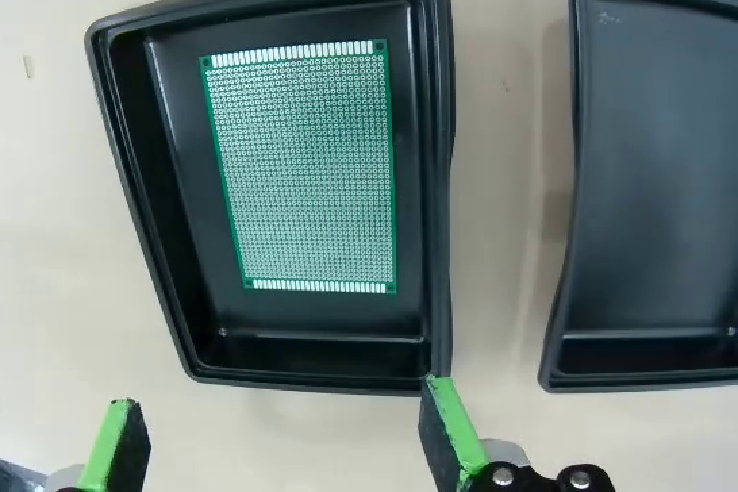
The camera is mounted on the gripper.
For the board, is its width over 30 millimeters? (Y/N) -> Y
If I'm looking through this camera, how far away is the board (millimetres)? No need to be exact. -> 212 millimeters
